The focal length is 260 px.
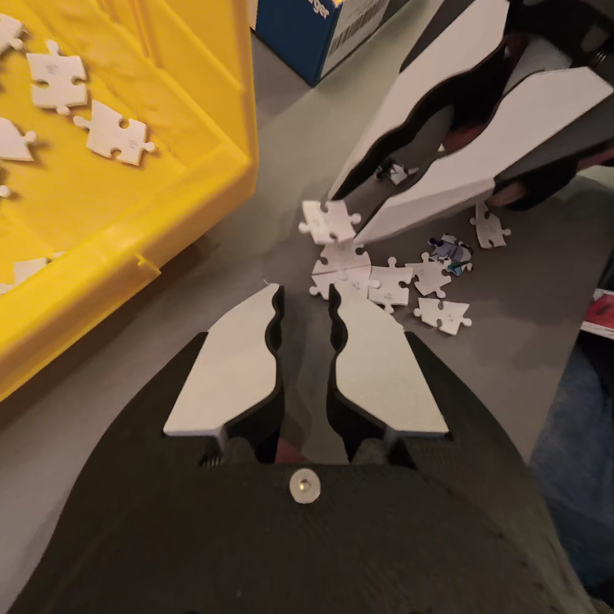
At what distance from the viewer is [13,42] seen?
134mm

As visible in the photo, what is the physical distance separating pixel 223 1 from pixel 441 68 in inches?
3.84

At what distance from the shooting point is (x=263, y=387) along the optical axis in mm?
73

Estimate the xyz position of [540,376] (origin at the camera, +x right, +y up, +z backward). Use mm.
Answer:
(178, -53, -197)

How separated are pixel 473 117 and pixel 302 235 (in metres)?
0.113

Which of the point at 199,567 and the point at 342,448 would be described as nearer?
the point at 199,567

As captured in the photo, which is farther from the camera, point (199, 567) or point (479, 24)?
point (479, 24)

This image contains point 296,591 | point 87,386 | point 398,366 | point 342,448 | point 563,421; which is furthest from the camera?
point 563,421

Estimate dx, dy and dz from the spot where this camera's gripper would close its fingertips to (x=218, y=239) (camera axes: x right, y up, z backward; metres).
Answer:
(-0.053, 0.030, -0.011)

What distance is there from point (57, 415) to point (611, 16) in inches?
10.71

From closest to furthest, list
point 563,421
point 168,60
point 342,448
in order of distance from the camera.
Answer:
point 168,60 → point 342,448 → point 563,421

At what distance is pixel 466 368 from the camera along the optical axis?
182 millimetres

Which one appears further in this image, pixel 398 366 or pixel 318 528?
pixel 398 366

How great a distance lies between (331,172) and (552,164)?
11.7 centimetres

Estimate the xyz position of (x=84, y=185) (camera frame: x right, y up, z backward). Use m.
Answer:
(-0.119, 0.065, -0.137)

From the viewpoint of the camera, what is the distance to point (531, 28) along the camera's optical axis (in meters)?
0.107

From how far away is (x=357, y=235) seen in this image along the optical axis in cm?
14.1

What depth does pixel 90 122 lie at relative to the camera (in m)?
0.139

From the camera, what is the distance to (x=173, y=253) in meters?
0.117

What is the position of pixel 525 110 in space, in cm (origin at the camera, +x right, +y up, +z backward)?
(8.5, 7.6, -10.0)

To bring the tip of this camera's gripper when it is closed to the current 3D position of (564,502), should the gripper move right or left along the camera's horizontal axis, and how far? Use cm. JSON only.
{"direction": "right", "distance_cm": 21.4}

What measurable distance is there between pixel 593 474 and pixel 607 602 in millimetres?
133

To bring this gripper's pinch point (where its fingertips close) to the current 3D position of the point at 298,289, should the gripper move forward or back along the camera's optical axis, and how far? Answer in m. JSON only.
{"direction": "forward", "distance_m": 0.019}

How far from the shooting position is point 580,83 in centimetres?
9.2

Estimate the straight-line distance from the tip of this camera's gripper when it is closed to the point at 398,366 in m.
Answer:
0.075

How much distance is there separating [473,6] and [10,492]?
0.294 m

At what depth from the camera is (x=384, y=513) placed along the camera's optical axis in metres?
0.045
